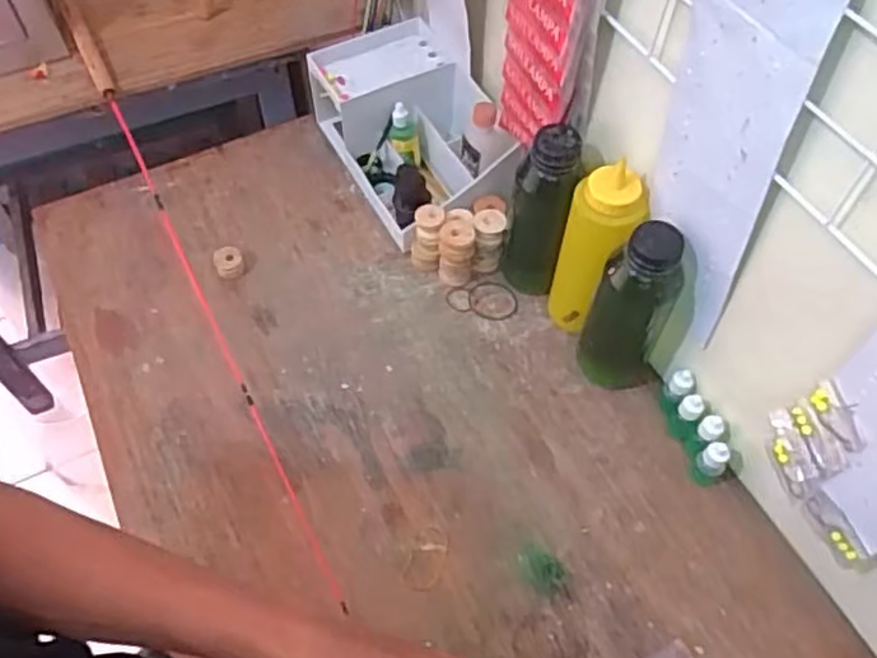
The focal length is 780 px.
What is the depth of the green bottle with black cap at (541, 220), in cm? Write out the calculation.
Edge pixels: (565, 122), (517, 292)
Real size: about 16.6 cm
Size in pixels = sqrt((565 - 517)^2 + (292 - 122)^2) = 177 px
Distance = focal length * real size / size in pixels = 780 * 16.6 / 177 = 73.2 cm
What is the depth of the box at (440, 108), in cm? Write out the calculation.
Edge pixels: (357, 34), (470, 205)
Real size: about 23.0 cm
Size in pixels = sqrt((470 - 357)^2 + (205 - 34)^2) = 205 px
Distance = focal length * real size / size in pixels = 780 * 23.0 / 205 = 87.5 cm
